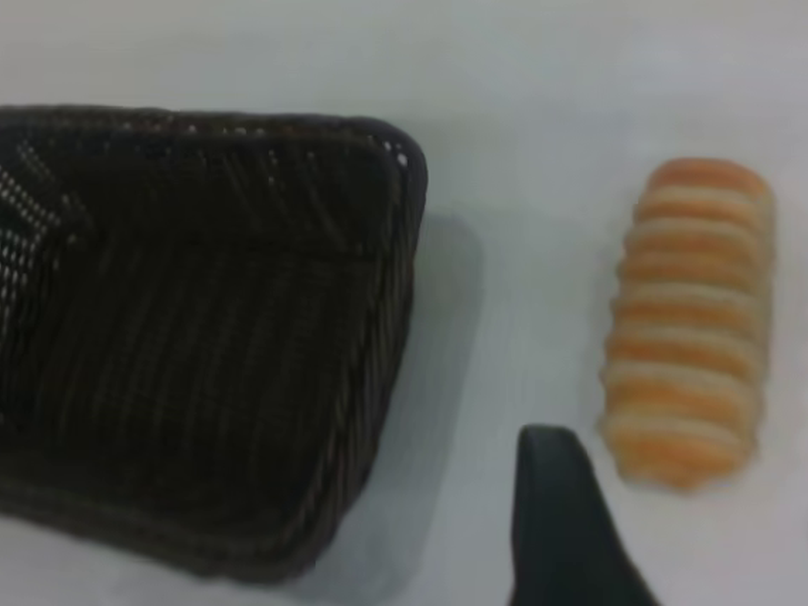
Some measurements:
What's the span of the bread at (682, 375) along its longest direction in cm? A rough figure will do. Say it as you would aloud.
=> fifteen centimetres
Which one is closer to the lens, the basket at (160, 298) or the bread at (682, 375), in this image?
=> the bread
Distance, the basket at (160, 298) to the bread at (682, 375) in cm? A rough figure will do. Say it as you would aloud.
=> twenty-nine centimetres
